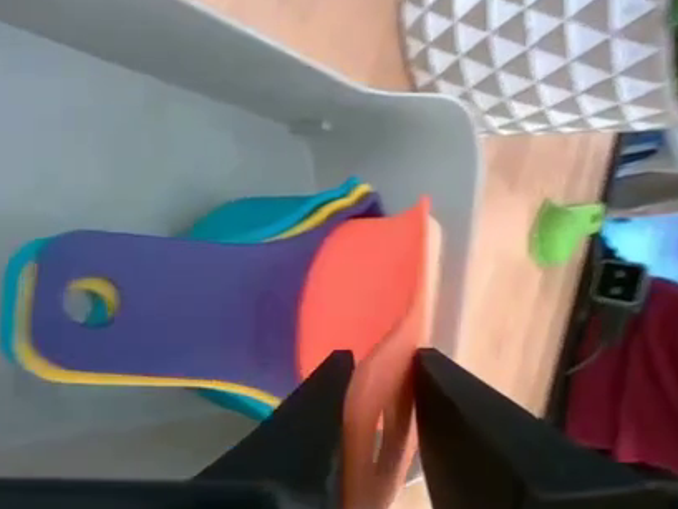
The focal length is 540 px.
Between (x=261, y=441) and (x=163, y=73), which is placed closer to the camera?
(x=261, y=441)

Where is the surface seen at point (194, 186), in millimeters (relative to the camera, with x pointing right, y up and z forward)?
(-55, 26, 203)

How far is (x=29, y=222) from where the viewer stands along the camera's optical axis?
16.2 cm

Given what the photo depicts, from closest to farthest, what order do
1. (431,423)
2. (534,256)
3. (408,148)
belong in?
(431,423) < (408,148) < (534,256)

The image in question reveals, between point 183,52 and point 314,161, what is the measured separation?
8.9 centimetres

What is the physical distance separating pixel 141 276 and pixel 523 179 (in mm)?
349

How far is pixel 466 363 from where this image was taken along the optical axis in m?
0.383

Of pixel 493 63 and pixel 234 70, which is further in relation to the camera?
pixel 493 63

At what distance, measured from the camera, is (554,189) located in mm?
476

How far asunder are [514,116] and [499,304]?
17.4 centimetres

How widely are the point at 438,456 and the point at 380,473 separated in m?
0.010

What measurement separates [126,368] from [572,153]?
0.470m

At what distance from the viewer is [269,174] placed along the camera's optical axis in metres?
0.230

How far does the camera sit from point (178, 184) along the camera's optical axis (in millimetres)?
197

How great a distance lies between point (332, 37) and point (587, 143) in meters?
0.370

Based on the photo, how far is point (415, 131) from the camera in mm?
194

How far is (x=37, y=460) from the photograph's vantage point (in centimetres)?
16.2

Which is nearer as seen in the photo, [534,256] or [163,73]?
[163,73]

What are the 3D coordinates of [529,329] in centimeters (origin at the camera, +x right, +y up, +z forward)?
(16.5, -6.5, 46.6)

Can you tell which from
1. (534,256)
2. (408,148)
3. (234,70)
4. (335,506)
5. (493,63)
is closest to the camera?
(335,506)

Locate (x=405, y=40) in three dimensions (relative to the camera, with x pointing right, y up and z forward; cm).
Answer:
(3.5, 11.4, 29.1)

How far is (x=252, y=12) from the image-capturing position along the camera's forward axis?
219mm

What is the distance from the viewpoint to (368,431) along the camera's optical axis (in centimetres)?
8.5
